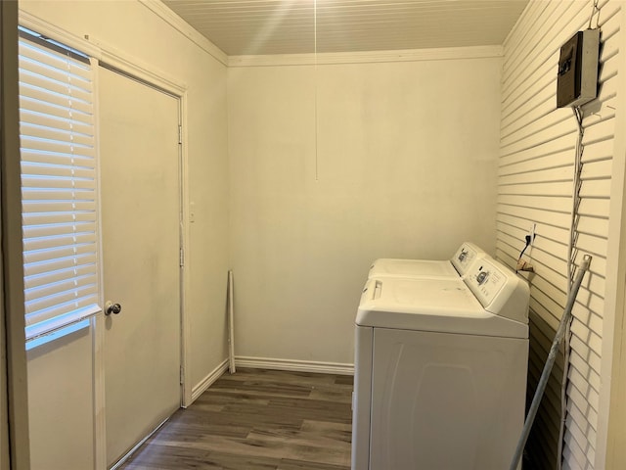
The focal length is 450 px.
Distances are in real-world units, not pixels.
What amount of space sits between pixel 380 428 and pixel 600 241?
1082 millimetres

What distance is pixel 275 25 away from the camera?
2.93m

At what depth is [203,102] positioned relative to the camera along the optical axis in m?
3.19

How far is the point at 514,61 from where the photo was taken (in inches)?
111

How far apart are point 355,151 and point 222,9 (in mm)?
1378

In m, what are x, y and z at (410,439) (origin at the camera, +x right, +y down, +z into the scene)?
(0.40, 0.83, 1.82)

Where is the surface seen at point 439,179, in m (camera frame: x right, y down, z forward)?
(0.96, -0.42, 3.38)

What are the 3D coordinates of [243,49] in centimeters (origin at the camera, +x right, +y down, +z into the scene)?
(-54, -142, 341)

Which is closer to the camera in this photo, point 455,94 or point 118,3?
point 118,3

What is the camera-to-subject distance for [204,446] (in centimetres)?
258

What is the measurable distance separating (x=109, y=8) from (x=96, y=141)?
0.67 meters

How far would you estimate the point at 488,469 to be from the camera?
1.77 meters

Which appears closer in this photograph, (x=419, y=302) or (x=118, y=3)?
(x=419, y=302)

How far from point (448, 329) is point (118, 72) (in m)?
1.99

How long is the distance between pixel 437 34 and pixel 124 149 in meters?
2.17

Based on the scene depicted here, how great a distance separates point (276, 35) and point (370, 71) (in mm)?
772

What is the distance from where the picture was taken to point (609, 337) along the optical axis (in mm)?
1309

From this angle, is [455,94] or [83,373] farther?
[455,94]

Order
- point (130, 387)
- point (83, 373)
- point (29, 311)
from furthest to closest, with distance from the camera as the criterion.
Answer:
point (130, 387), point (83, 373), point (29, 311)

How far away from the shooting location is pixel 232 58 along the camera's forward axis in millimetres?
3570

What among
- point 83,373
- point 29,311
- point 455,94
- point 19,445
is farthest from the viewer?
point 455,94

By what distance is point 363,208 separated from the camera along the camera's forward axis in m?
3.50

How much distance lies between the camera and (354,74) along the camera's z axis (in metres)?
3.43
